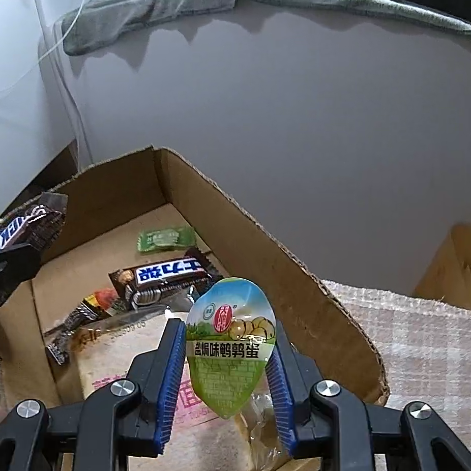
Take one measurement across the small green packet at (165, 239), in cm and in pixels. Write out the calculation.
Physical span ≈ 5.1 cm
Edge pixels: (136, 243), (196, 235)
Apparent span = √((196 - 136)² + (243 - 235)²) = 61 px
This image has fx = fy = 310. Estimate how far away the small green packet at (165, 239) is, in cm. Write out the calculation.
Depth = focal length × physical span / apparent span = 310 × 5.1 / 61 = 25.9 cm
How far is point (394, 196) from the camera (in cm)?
59.5
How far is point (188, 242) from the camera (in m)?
0.255
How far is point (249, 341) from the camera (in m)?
0.100
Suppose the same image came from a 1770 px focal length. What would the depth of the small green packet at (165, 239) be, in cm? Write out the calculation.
Depth = focal length × physical span / apparent span = 1770 × 5.1 / 61 = 148.0 cm
